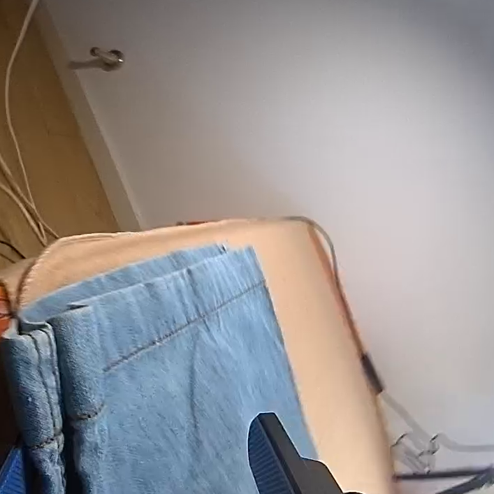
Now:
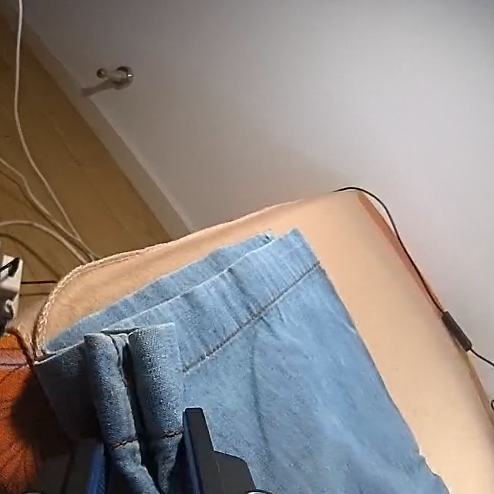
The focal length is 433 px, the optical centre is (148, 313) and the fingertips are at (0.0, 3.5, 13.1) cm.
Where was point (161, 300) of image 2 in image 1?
[126, 284]
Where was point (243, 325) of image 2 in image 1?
[190, 322]
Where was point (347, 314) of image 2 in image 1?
[280, 332]
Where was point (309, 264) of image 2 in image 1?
[256, 281]
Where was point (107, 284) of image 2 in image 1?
[84, 259]
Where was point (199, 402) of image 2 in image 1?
[145, 382]
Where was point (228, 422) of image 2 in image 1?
[167, 404]
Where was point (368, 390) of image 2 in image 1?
[286, 405]
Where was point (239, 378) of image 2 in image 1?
[180, 368]
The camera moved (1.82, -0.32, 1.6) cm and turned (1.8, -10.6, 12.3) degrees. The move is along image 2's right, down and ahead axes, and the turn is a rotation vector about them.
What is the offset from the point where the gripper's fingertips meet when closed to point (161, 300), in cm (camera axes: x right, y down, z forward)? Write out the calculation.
In image 1: (126, 284)
Lens distortion: small
Corrected for the turn = (126, 284) rotated by (-1.8, 10.6, -12.3) degrees = (202, 294)
Shift in x = 202 - 161 = 41 px
Pixels from centre = 202 - 148 = 54 px
Depth = (focal length * move right - pixels from centre * move ahead) / shift = (433 * 1.82 - 54 * 1.6) / 41 = (788.06 - 86.4) / 41 = 701.66 / 41 = 17.1 cm
Right of the camera = (x - centre x) * depth / focal length = (161 - 148) * 17.1 / 433 = 0.5 cm
Down from the camera = (y - centre y) * depth / focal length = (300 - 313) * 17.1 / 433 = -0.5 cm
Offset = (right, down, depth) - fingertips = (0.5, -0.5, 17.1) - (0.0, 3.5, 13.1) = (0.5, -4.0, 4.0) cm
Between the fingers? no
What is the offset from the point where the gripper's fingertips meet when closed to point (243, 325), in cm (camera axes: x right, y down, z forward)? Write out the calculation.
In image 1: (190, 322)
Lens distortion: small
Corrected for the turn = (190, 322) rotated by (-1.8, 10.6, -12.3) degrees = (275, 318)
Shift in x = 275 - 243 = 32 px
Pixels from centre = 275 - 148 = 127 px
Depth = (focal length * move right - pixels from centre * move ahead) / shift = (433 * 1.82 - 127 * 1.6) / 32 = (788.06 - 203.2) / 32 = 584.86 / 32 = 18.3 cm
Right of the camera = (x - centre x) * depth / focal length = (243 - 148) * 18.3 / 433 = 4.0 cm
Down from the camera = (y - centre y) * depth / focal length = (325 - 313) * 18.3 / 433 = 0.5 cm
Offset = (right, down, depth) - fingertips = (4.0, 0.5, 18.3) - (0.0, 3.5, 13.1) = (4.0, -3.0, 5.2) cm
Between the fingers? no
